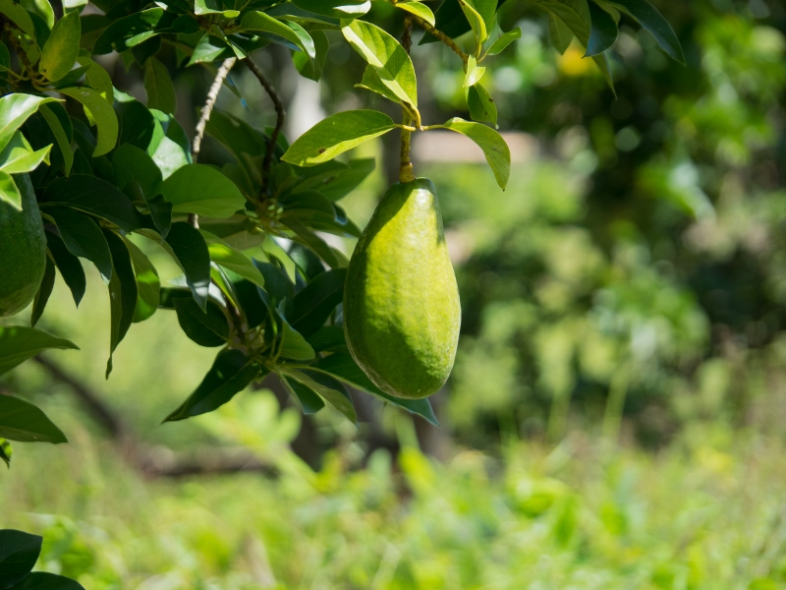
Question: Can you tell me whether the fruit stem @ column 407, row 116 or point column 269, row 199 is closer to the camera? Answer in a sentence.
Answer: Between the fruit stem @ column 407, row 116 and point column 269, row 199, the one more in the foreground is the fruit stem @ column 407, row 116.

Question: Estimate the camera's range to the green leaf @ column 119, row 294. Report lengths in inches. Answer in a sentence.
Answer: From where the picture was taken, the green leaf @ column 119, row 294 is about 35.9 in away.

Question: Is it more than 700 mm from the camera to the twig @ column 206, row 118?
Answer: Yes

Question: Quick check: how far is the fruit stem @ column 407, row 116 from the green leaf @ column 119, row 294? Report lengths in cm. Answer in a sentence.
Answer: distance from the fruit stem @ column 407, row 116 to the green leaf @ column 119, row 294 is roughly 23.3 cm

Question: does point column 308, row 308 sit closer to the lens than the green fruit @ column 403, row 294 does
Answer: No

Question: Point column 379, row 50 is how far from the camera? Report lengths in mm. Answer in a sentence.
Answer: The camera sees point column 379, row 50 at a depth of 833 mm.

